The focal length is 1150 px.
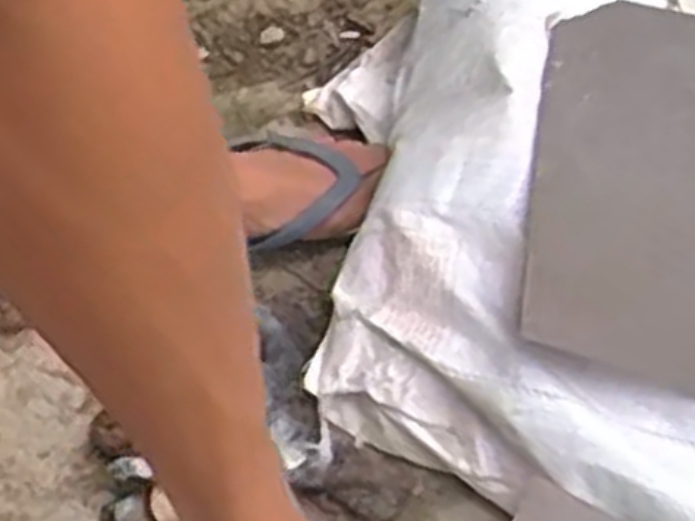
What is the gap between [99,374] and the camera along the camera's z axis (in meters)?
0.36

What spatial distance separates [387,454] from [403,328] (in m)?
0.10

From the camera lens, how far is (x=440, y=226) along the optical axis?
0.79 meters

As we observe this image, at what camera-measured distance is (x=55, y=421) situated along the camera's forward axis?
850mm

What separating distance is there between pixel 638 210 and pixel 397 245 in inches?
6.52

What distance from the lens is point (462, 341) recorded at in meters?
0.76

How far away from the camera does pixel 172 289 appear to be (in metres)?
0.31

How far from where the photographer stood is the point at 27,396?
2.817ft

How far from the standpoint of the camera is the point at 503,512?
79.1cm

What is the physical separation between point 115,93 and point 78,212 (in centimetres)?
3.5

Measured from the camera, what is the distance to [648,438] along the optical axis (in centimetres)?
73.6

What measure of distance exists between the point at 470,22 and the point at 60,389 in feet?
1.36

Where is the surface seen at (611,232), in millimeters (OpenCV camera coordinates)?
(176, -20, 775)

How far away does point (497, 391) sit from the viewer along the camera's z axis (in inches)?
29.10

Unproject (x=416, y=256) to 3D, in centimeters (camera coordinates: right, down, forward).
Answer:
(4.7, -0.4, 79.1)

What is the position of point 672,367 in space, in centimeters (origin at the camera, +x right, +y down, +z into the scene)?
(20.4, 6.6, 74.1)
